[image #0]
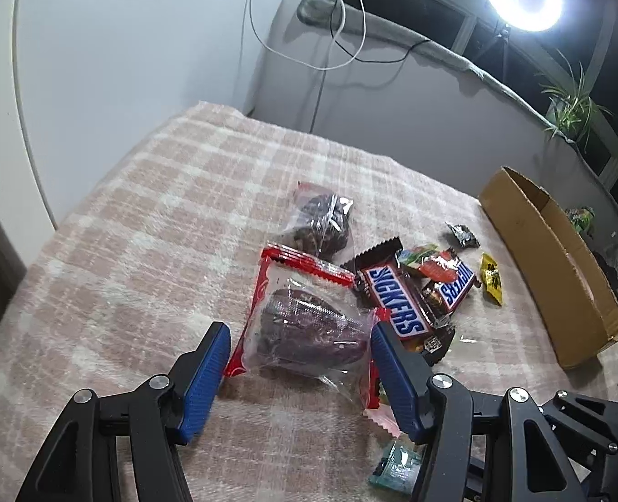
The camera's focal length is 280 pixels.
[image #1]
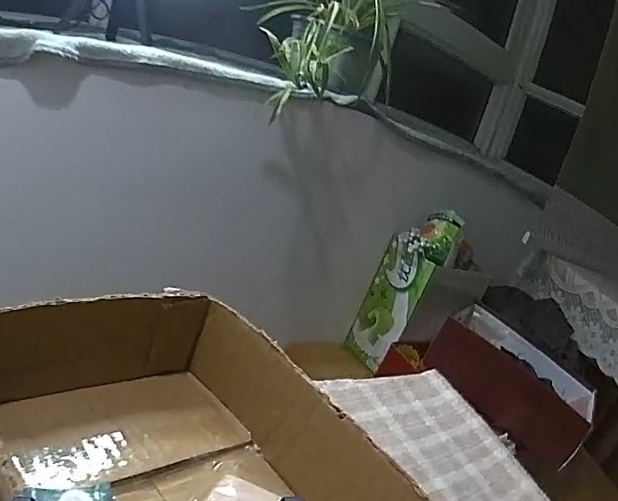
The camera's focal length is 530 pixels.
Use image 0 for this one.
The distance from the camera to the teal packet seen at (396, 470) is 3.7 inches.
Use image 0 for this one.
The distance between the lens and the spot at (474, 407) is 2.5 inches.
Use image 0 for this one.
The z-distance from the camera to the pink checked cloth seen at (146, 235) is 5.7 inches.
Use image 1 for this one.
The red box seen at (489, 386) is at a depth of 32.0 inches.
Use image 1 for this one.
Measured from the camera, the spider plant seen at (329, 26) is 26.8 inches away.
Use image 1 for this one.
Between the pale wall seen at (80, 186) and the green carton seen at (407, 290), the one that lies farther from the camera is the green carton.
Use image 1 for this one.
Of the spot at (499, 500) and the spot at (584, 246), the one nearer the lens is the spot at (499, 500).
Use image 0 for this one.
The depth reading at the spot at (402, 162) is 27.6 inches.
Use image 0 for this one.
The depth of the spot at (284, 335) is 3.9 inches.
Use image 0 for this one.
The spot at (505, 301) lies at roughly 8.1 inches from the camera.
